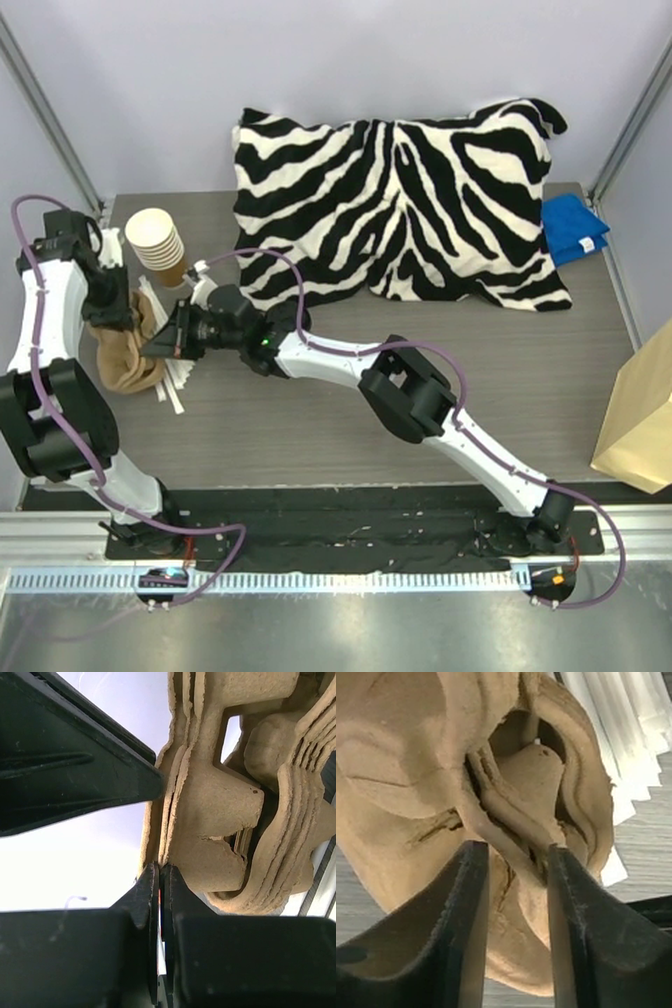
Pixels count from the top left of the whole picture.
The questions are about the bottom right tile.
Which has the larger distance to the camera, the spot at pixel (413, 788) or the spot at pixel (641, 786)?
Of the spot at pixel (413, 788) and the spot at pixel (641, 786), the more remote from the camera is the spot at pixel (641, 786).
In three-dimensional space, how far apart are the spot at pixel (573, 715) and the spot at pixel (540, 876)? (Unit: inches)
A string stretched from the spot at pixel (573, 715) to the spot at pixel (540, 876) would measure 2.6 in.
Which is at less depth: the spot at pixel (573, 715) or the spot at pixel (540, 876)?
Of the spot at pixel (573, 715) and the spot at pixel (540, 876), the camera is closer to the spot at pixel (540, 876).
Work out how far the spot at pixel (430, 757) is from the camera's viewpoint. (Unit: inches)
From the lens, the spot at pixel (430, 757) is about 5.6 in away.
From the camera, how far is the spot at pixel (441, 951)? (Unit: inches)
The distance from the camera to the spot at pixel (441, 951) is 3.0 in.
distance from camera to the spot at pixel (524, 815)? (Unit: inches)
The spot at pixel (524, 815) lies at roughly 6.2 in from the camera.
